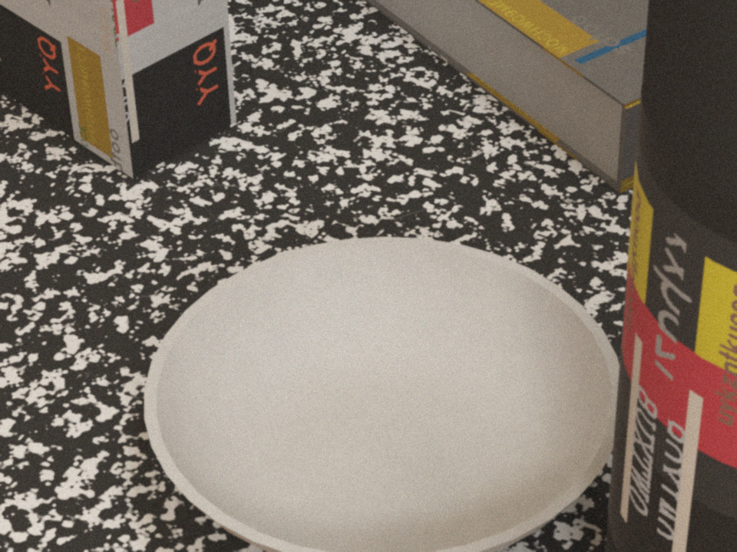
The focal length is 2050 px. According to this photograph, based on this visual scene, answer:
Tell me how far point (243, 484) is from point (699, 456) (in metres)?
0.14

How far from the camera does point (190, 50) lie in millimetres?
596

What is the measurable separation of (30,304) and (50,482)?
7.0 centimetres

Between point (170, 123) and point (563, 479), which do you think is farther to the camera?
point (170, 123)

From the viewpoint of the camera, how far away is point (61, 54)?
1.968 ft

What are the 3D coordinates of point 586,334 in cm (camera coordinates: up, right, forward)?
(-1.5, 5.4, 51.1)

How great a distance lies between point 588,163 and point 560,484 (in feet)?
0.48

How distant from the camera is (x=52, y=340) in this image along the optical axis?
550 mm

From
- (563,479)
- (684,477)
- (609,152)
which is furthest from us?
(609,152)

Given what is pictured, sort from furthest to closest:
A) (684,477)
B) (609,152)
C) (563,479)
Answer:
(609,152) > (563,479) > (684,477)

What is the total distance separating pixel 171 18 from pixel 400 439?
149 millimetres

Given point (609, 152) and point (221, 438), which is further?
point (609, 152)

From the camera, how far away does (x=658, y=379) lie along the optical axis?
15.33 inches

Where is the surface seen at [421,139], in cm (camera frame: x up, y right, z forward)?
(4.1, 1.6, 61.7)

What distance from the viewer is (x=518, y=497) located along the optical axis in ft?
1.62

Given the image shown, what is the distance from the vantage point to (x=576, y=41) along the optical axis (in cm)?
60.1

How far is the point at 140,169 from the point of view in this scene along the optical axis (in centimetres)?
60.4

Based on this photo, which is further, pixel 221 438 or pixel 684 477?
pixel 221 438

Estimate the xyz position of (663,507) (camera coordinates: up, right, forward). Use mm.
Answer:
(-46, 58, 405)

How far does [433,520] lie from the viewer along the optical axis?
1.612 feet

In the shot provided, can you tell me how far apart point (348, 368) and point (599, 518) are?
0.08 m

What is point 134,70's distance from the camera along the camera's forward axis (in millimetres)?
583

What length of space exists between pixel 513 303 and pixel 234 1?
19.7 centimetres
